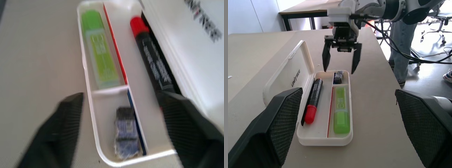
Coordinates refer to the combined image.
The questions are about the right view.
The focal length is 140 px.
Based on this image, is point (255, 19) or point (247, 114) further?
point (255, 19)

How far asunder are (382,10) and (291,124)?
355 mm

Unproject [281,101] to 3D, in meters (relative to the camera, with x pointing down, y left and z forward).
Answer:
(0.009, 0.030, 0.071)

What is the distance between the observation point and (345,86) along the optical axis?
335 mm

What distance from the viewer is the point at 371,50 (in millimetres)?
528

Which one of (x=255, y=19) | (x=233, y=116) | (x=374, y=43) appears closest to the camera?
(x=233, y=116)

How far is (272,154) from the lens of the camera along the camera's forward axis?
6.2 cm

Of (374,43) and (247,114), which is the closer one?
(247,114)

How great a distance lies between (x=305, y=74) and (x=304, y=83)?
0.022 meters

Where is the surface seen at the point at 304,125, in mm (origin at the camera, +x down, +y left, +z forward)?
(77, 66, 255)

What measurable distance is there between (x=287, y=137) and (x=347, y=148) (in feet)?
0.558

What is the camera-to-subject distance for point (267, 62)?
496mm

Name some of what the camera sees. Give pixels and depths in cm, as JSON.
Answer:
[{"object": "green marker", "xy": [341, 110], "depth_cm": 26.8}, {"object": "red marker", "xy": [312, 101], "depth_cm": 28.0}]

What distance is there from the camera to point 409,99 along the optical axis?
0.083 meters

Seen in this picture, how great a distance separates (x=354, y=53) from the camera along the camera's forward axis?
32.4 cm

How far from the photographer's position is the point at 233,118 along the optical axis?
0.981ft

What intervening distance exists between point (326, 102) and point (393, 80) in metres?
0.188

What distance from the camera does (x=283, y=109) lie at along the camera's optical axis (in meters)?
0.071
